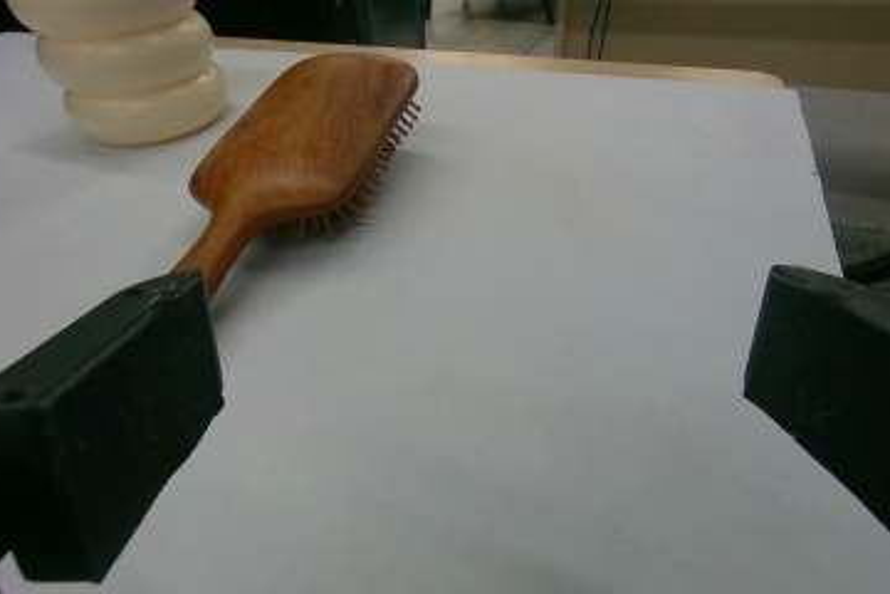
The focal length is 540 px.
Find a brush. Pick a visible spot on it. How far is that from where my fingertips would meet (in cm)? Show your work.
Where the fingertips would meet: at (486, 328), depth ≈ 11.2 cm
Brush: at (290, 172), depth ≈ 22.8 cm
Ahead = object depth - fingertip depth = 22.8 - 11.2 = 11.6 cm
Right of the fingertips ≈ -7.4 cm
Down from the fingertips ≈ -6.0 cm
Total distance = √(ahead² + right² + down²) = √(11.6² + (-7.4)² + (-6.0)²) = 15.0 cm
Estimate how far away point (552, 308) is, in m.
0.207
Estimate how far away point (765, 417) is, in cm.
16.3
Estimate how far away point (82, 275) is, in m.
0.243
